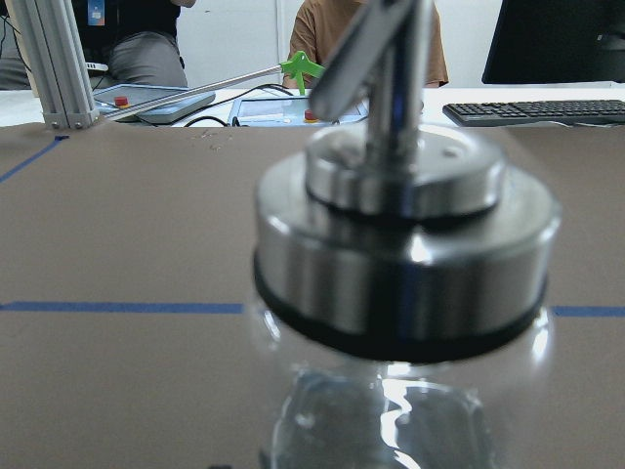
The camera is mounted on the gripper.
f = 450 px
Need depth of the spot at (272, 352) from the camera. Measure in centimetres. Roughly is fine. ~27 cm
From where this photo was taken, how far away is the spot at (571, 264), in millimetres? ~351 mm
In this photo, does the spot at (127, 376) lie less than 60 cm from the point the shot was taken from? yes
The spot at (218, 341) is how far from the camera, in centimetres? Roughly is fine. ~28 cm
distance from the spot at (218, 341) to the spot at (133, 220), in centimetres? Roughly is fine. ~19 cm
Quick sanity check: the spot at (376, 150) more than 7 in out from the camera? no
